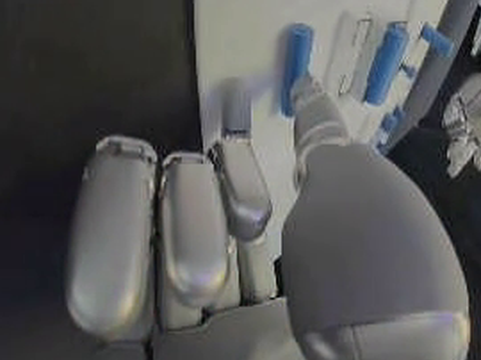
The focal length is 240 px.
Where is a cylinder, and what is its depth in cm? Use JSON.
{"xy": [385, 59], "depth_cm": 18.4}
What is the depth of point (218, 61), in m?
0.12
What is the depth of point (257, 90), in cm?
14.6
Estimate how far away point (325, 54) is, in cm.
17.0
